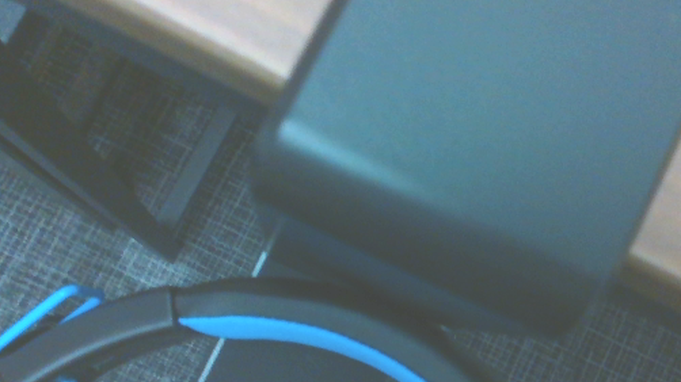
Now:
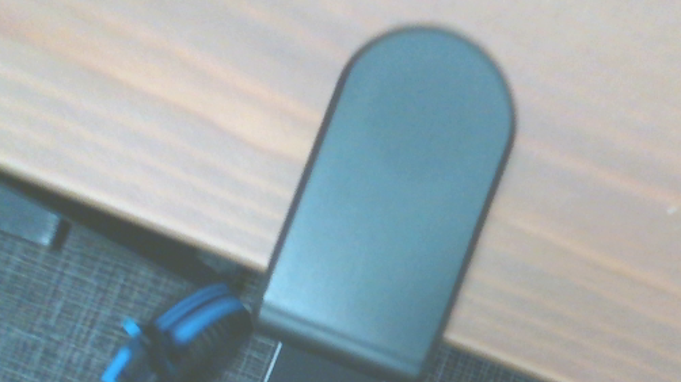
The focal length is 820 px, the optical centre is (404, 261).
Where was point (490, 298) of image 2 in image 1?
out of view
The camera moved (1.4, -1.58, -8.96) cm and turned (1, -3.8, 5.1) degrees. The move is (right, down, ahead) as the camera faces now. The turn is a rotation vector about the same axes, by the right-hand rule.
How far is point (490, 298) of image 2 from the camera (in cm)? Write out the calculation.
Match in image 1: out of view, so can't triangulate
Estimated depth ≈ 16.3 cm
